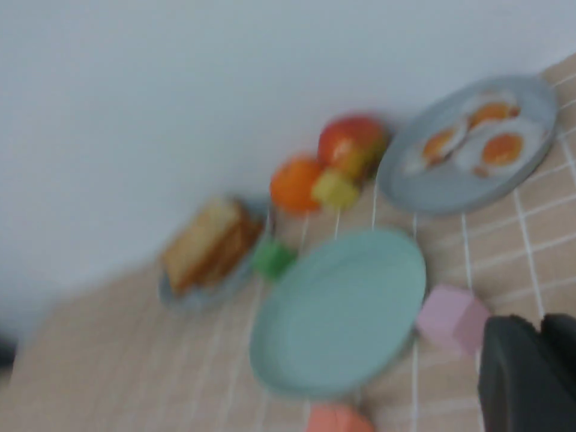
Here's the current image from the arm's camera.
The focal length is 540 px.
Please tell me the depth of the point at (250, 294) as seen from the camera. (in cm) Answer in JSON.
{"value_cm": 61.5}
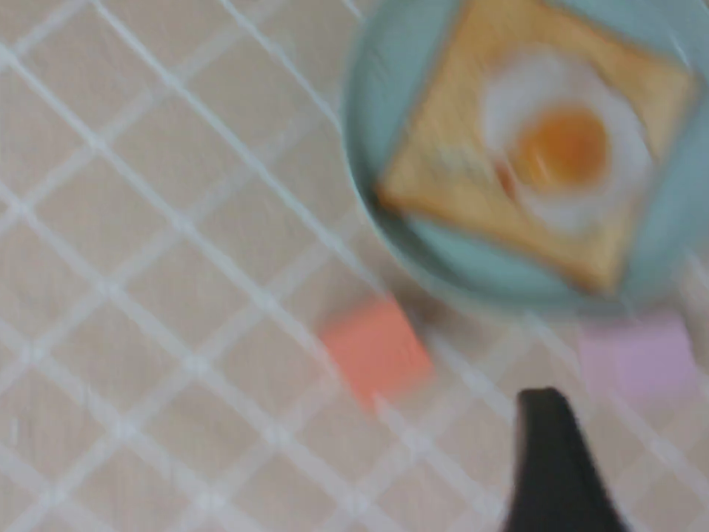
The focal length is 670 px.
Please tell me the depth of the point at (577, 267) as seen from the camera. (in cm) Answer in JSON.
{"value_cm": 29.1}
